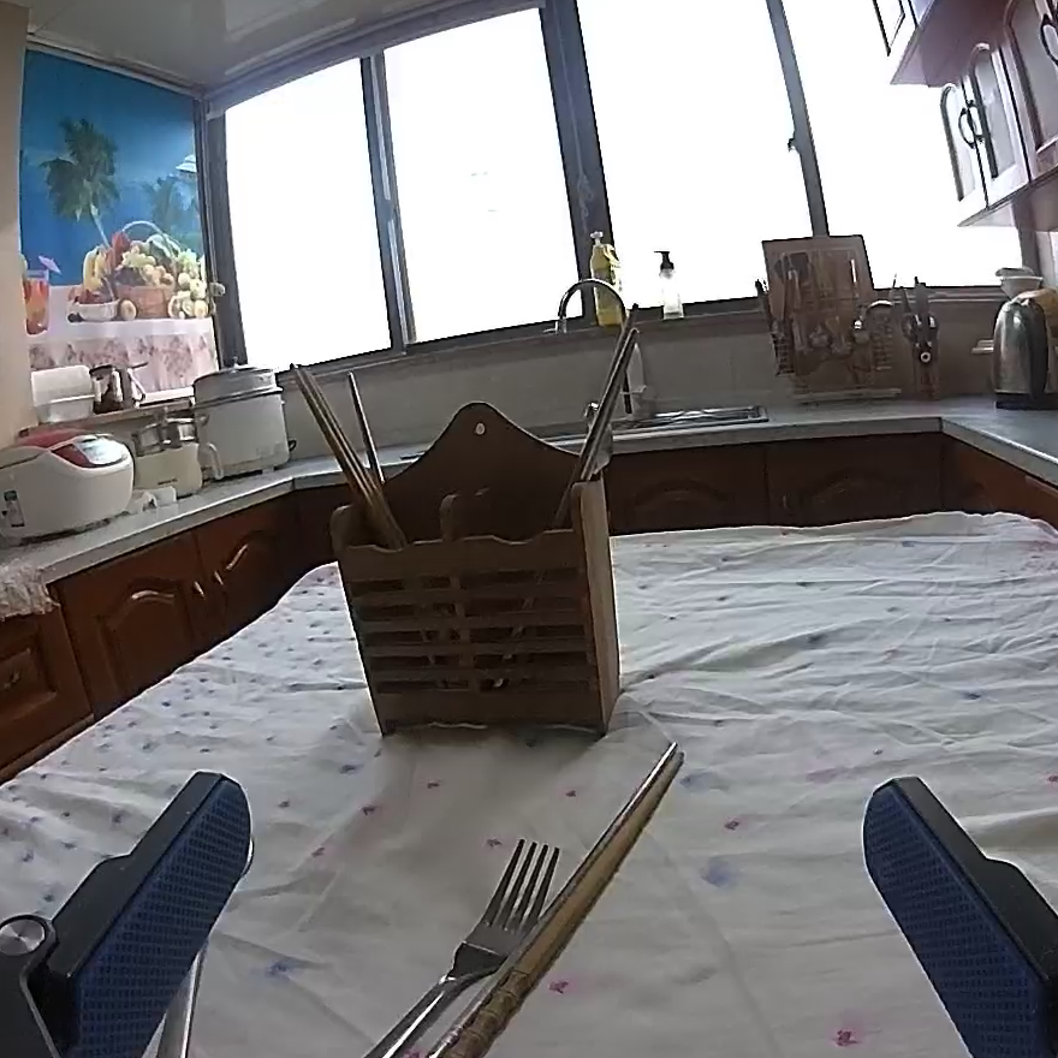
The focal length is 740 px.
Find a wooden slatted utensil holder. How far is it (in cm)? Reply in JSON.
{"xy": [486, 620], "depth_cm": 40.7}
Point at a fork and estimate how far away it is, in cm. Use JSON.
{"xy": [519, 897], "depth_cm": 27.4}
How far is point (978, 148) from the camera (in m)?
1.337
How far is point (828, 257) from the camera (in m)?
1.606
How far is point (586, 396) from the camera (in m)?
2.051
